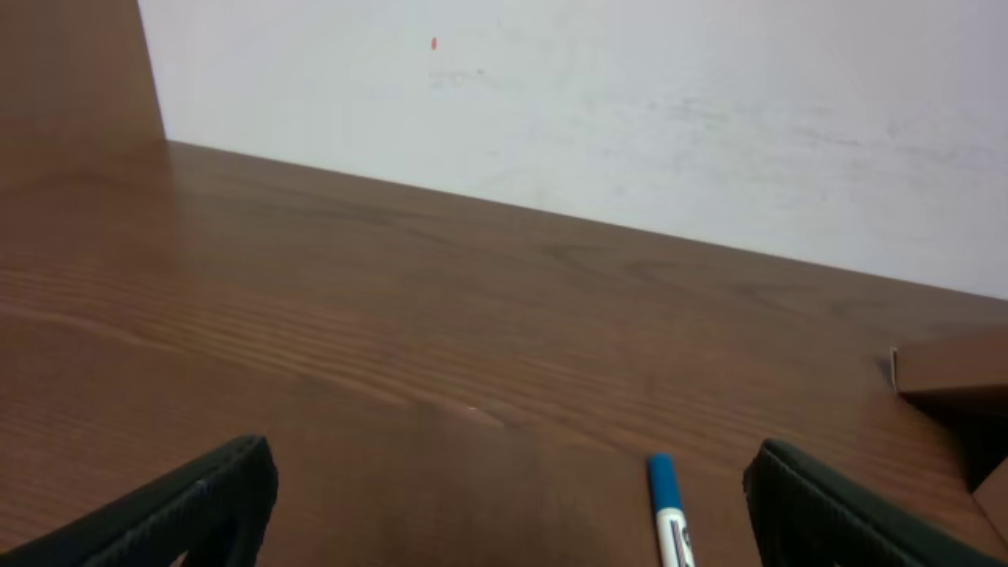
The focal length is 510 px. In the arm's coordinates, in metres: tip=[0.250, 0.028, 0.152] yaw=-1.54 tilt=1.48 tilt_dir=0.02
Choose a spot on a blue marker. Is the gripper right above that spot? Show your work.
Blue marker: at (673, 536)
Where the gripper would land: below the picture
Gap right in the picture ≈ 0.105 m
Gap up in the picture ≈ 0.091 m
Picture right, in the arm's axes = (cos(yaw), sin(yaw)) = (cos(-1.54), sin(-1.54)) = (0.031, -1.000)
Picture up, in the arm's axes = (-sin(yaw), cos(yaw)) = (1.000, 0.031)
Move = gap right · picture right + gap up · picture up = 0.105 · (0.031, -1.000) + 0.091 · (1.000, 0.031) = (0.094, -0.102) m
New position = tip + move = (0.250, 0.028) + (0.094, -0.102) = (0.344, -0.074) m
Distance to move = √(0.094² + (-0.102)²) = 0.139 m
Lined up (within 0.02 m)? 0.139 ≥ 0.02, so no
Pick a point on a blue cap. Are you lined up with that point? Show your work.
Blue cap: at (667, 498)
Where the gripper would land: below the picture
Gap right in the picture ≈ 0.108 m
Gap up in the picture ≈ 0.113 m
Picture right, in the arm's axes = (cos(yaw), sin(yaw)) = (cos(-1.54), sin(-1.54)) = (0.031, -1.000)
Picture up, in the arm's axes = (-sin(yaw), cos(yaw)) = (1.000, 0.031)
Move = gap right · picture right + gap up · picture up = 0.108 · (0.031, -1.000) + 0.113 · (1.000, 0.031) = (0.116, -0.104) m
New position = tip + move = (0.250, 0.028) + (0.116, -0.104) = (0.366, -0.076) m
Distance to move = √(0.116² + (-0.104)²) = 0.156 m
Lined up (within 0.02 m)? 0.156 ≥ 0.02, so no
